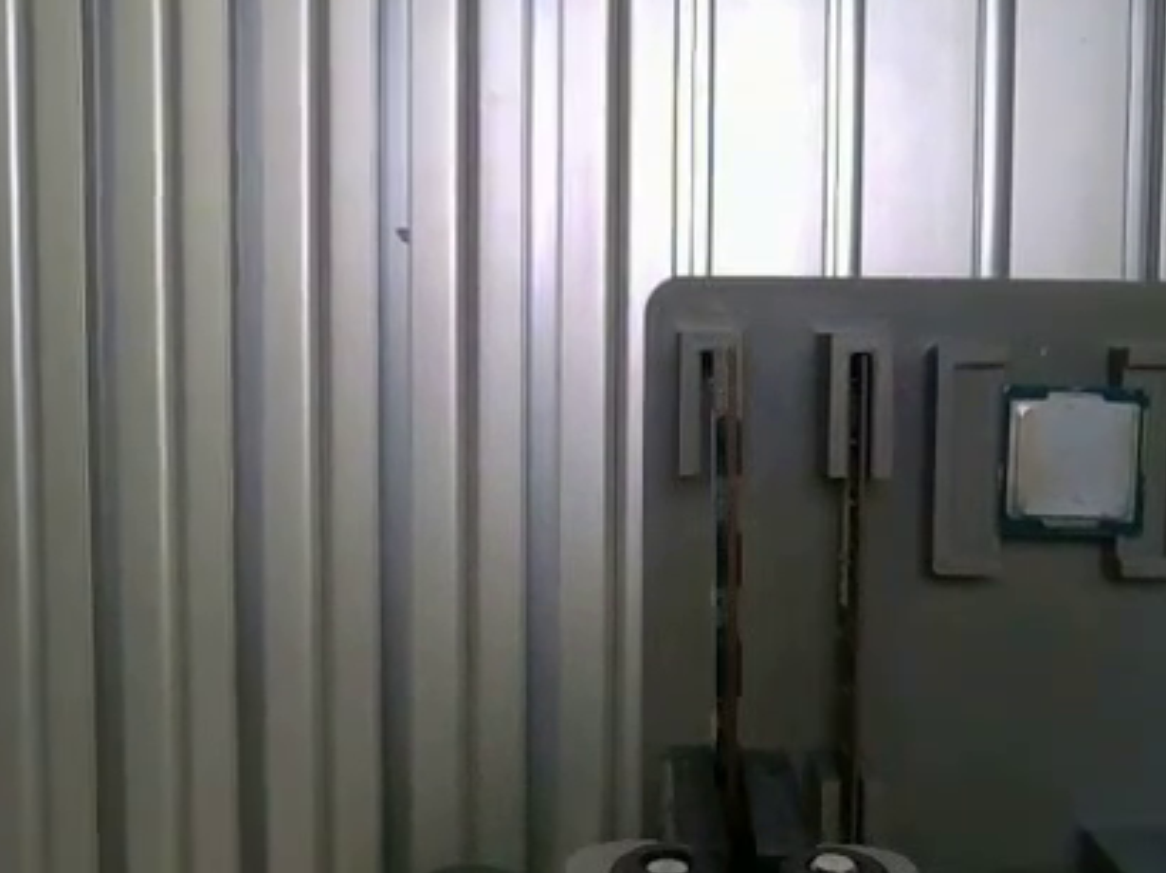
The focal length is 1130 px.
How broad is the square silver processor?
about 3.3 cm

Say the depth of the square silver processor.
about 27.7 cm

